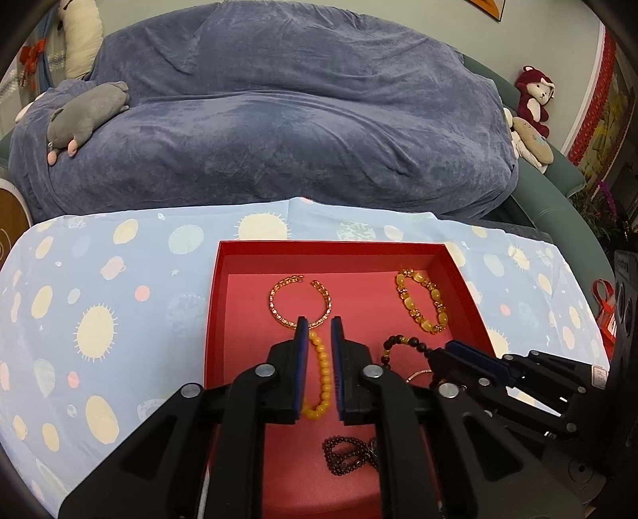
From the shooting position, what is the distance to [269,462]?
13.8 centimetres

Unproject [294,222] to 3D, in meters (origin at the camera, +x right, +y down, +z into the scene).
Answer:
(-0.032, -0.046, 0.307)

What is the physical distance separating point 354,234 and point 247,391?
0.864 ft

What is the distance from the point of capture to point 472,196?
87.7 cm

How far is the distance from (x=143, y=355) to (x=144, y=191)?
64.1 centimetres

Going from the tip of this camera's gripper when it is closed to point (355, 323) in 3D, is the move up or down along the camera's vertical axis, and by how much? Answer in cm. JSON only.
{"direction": "down", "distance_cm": 2.7}

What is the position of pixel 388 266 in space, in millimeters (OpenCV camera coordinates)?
(77, 8, 268)

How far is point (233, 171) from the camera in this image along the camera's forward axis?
0.641 meters

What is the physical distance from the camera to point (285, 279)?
0.798 feet

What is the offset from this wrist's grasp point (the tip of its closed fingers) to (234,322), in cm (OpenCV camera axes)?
(-7.8, 2.3, 8.0)

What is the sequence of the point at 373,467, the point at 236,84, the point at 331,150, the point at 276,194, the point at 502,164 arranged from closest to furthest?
the point at 373,467 → the point at 331,150 → the point at 276,194 → the point at 236,84 → the point at 502,164

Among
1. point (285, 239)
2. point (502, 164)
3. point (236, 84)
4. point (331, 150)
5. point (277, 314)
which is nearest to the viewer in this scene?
point (277, 314)

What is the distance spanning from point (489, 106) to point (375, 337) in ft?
4.429

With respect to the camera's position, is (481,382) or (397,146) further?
(397,146)

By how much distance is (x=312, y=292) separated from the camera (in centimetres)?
24.4

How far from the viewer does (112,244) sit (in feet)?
0.779

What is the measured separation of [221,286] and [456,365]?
0.635ft

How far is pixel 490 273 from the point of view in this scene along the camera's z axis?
0.307m

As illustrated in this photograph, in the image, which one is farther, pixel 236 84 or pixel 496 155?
pixel 496 155

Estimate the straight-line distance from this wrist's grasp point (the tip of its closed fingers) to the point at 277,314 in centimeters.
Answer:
9.6

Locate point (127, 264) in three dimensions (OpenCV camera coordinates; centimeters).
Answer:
(-22.8, 0.6, 22.6)

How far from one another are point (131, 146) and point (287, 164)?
502mm

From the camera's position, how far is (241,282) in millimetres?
237

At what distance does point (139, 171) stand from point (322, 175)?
569 mm

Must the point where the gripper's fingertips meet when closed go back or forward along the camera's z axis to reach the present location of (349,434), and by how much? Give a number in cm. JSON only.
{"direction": "forward", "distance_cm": 3.1}

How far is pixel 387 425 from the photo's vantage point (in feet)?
0.173

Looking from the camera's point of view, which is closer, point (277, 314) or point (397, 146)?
point (277, 314)
